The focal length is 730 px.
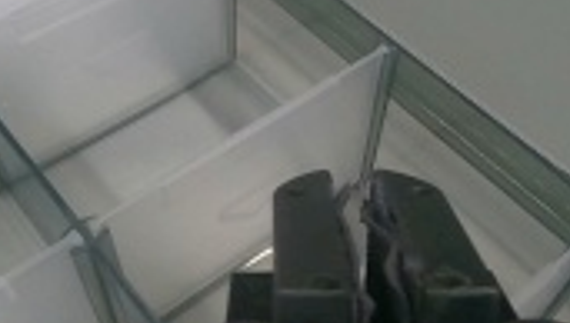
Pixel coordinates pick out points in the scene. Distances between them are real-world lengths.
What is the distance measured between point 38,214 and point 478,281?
94 mm

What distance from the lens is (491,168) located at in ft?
0.407

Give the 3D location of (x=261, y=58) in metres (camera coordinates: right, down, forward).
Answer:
(-0.006, -0.026, 0.183)

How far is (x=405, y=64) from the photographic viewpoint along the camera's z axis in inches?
5.16

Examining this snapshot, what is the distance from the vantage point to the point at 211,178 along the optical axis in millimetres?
122

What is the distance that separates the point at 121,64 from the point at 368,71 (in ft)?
0.191

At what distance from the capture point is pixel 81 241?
0.107m

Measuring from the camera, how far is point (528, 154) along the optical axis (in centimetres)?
11.8

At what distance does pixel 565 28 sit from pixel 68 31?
0.433 ft

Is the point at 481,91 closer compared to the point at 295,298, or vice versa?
the point at 295,298

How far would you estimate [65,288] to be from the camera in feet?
0.367

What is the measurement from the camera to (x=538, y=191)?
0.118m

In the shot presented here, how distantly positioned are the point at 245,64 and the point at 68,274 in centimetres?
8.9

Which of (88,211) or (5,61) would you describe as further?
(88,211)

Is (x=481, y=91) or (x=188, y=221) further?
(x=481, y=91)

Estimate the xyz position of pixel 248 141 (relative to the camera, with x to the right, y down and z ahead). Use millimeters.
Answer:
(-6, -3, 122)

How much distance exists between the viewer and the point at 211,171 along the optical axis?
0.396 ft
